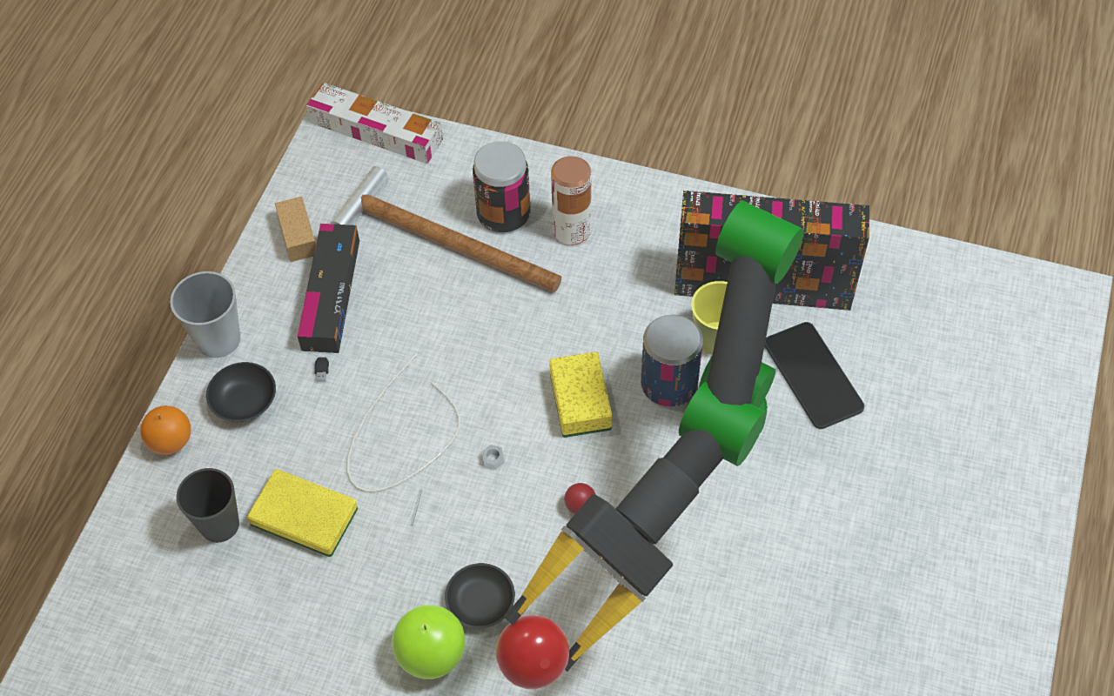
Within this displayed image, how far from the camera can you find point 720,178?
10.201 feet

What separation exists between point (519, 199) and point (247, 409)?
0.456 metres

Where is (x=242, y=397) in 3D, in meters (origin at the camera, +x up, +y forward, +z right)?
(-0.064, 1.957, -0.407)

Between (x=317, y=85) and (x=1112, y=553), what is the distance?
1.860 meters

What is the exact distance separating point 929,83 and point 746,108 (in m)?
0.402

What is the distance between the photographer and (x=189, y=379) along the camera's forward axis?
1978 mm

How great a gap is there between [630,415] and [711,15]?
1.663 m

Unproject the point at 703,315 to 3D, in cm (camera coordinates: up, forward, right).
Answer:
(4.3, 198.7, 19.3)

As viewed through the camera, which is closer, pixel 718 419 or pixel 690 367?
pixel 718 419

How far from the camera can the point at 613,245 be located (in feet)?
6.833

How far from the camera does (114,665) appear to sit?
1.768m

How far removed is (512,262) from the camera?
2.040 meters

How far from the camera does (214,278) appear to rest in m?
1.956

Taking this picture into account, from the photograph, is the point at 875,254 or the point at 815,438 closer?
the point at 815,438

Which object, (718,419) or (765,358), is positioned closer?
(718,419)

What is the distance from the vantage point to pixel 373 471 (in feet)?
6.232

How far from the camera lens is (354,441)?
1.921 meters
